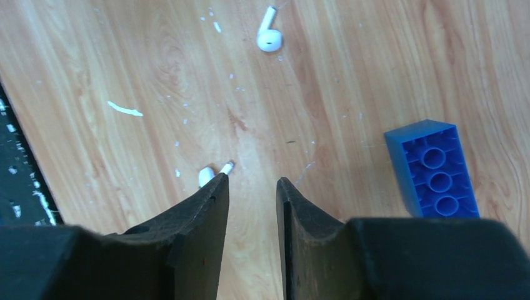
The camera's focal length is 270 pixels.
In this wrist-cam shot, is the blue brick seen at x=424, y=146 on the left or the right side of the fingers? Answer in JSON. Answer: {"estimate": "right"}
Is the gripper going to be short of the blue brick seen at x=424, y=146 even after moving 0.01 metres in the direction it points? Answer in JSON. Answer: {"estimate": true}
